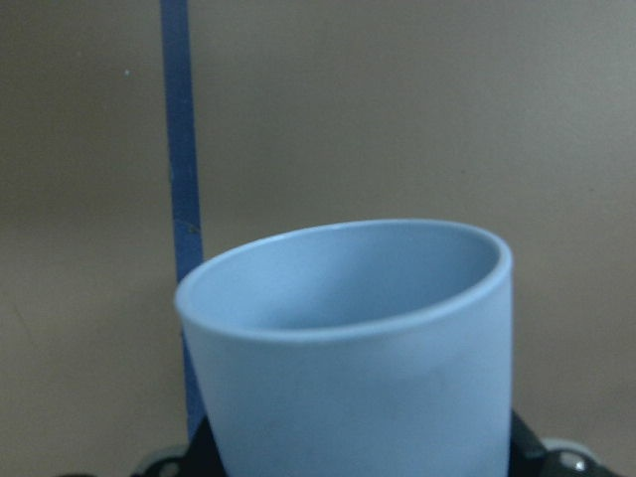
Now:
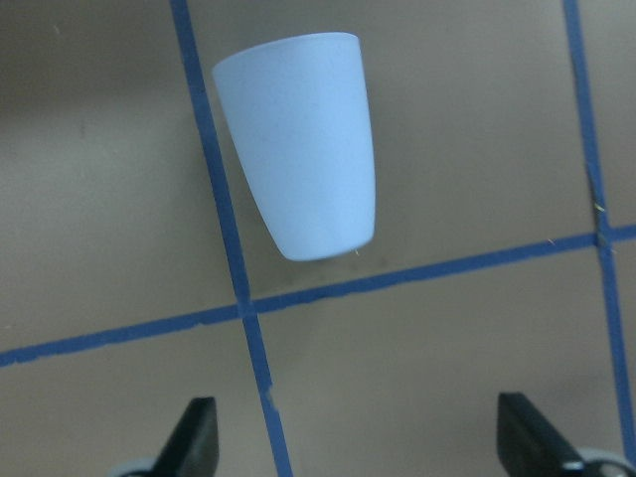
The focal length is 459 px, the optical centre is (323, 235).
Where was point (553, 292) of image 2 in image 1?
out of view
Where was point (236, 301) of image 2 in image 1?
out of view
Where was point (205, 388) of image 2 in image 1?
out of view
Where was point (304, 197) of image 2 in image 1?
out of view
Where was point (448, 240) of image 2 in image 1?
out of view
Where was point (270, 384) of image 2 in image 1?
out of view
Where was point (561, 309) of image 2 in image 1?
out of view
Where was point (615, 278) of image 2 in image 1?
out of view
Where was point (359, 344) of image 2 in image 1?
out of view
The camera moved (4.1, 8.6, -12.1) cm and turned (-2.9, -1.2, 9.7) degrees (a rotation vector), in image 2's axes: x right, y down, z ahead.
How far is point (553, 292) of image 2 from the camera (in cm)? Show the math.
Match in image 1: out of view, so can't triangulate
Depth ≈ 30.8 cm
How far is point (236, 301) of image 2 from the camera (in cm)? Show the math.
Match in image 1: out of view, so can't triangulate
Depth ≈ 29.6 cm
